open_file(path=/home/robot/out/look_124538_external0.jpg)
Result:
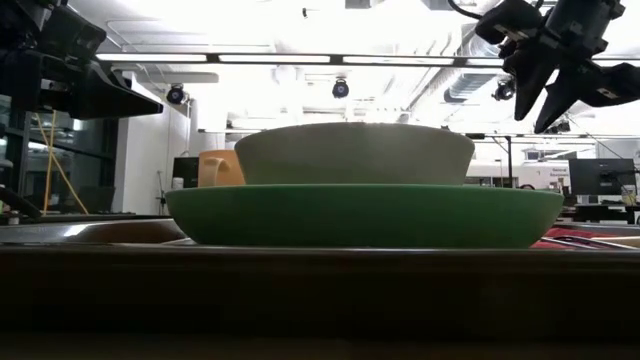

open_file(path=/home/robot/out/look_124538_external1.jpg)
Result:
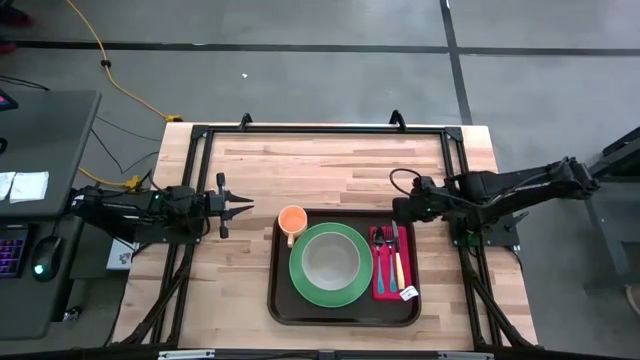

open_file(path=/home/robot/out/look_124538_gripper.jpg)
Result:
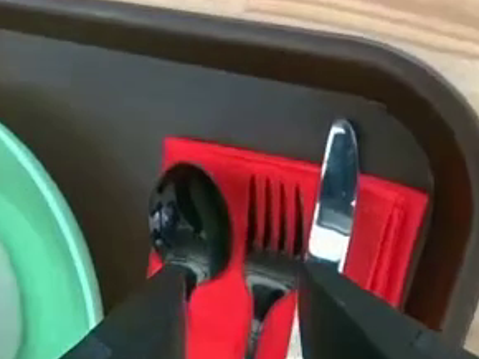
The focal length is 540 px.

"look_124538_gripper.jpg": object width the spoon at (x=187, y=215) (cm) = 3.6
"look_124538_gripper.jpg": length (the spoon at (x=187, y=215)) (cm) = 5.5
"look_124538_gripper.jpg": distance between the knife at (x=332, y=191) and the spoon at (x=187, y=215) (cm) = 6.3
